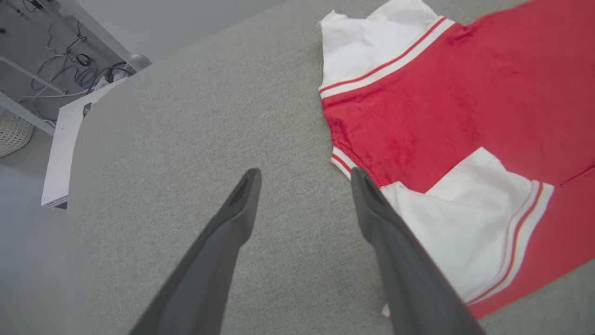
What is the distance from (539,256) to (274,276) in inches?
8.47

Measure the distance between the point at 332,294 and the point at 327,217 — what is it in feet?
0.215

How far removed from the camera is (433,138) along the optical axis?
8.34 inches

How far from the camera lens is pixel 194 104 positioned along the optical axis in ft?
0.960

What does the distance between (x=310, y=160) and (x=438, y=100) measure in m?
0.140

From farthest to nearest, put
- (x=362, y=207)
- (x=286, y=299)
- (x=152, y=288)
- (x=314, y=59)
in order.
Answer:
(x=314, y=59), (x=152, y=288), (x=286, y=299), (x=362, y=207)

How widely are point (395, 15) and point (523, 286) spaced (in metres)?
0.284

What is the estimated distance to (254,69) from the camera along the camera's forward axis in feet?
0.960

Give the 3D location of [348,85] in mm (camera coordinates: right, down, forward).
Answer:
(55, -80, 241)

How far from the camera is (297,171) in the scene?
0.753ft

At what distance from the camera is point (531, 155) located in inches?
7.57

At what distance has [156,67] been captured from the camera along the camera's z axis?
1.181 feet

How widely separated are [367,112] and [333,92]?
0.139ft

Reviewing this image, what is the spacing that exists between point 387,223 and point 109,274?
0.984 feet

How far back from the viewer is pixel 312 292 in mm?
196

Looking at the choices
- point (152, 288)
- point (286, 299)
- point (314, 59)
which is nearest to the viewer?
point (286, 299)

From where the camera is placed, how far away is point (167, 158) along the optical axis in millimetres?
271

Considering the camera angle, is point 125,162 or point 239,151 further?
point 125,162

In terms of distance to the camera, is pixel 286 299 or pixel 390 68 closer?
pixel 286 299

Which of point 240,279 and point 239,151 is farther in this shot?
point 239,151

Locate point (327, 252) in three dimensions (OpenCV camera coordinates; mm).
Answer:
(27, 83, 202)

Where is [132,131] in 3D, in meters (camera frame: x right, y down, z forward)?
(-0.225, -0.040, 0.305)

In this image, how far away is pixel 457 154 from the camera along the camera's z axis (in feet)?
0.666
